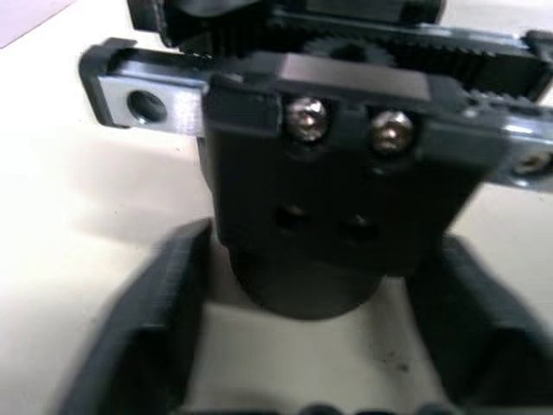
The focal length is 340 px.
Q1. Distance of the surface at (170, 392) from the lens (centimeters)? No need to be exact. Answer in JSON.
A1. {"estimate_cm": 6}

Q2. Is the surface at (545, 358) or the surface at (415, 363) the nearer one? Answer in JSON.
A2. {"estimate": "surface at (545, 358)"}

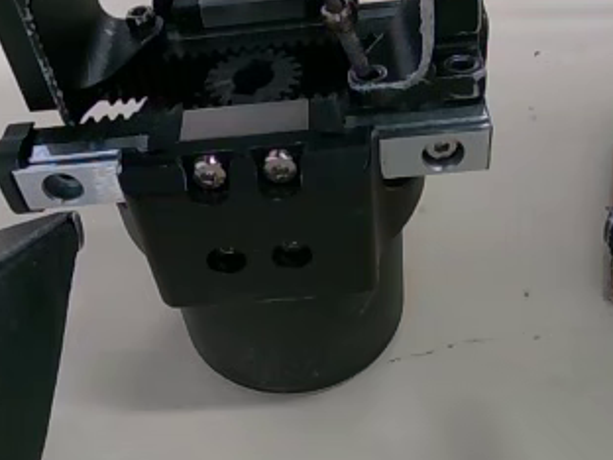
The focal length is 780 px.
Q3. Distance of the surface at (50, 297) from the lens (centimeters)? No need to be exact. Answer in JSON.
A3. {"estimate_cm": 9}

Q4. Is the surface at (448, 34) or the surface at (494, 435) the nearer one? Answer in JSON.
A4. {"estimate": "surface at (448, 34)"}

